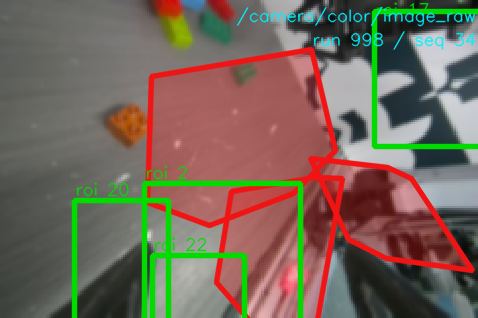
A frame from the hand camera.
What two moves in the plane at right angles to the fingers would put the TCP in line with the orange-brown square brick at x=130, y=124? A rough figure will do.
12 centimetres to the left, 1 centimetre up

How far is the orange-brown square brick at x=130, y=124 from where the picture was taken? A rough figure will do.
approximately 21 centimetres

